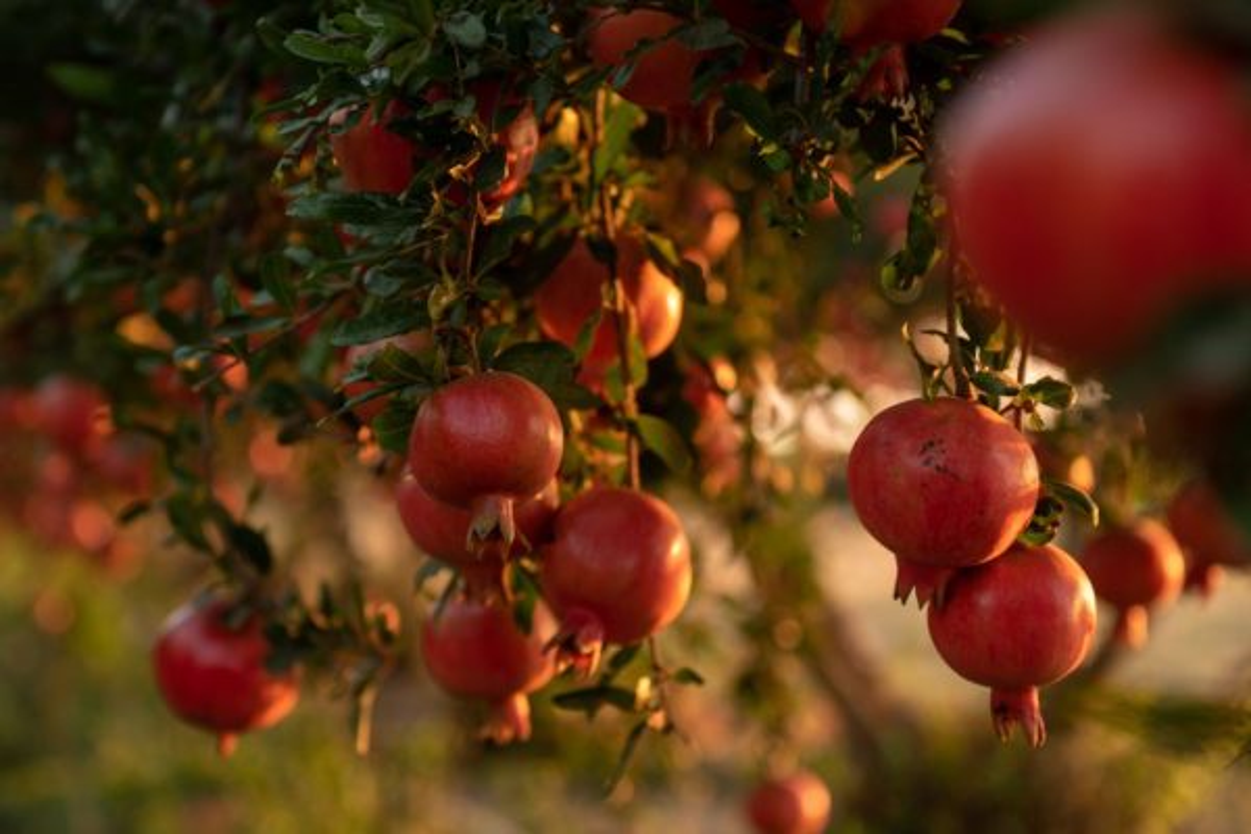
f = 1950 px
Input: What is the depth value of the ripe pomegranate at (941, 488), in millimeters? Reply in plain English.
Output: 907 millimeters.
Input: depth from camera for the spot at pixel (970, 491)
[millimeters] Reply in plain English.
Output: 907 millimeters.
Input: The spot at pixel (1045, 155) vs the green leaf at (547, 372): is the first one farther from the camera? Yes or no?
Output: No.
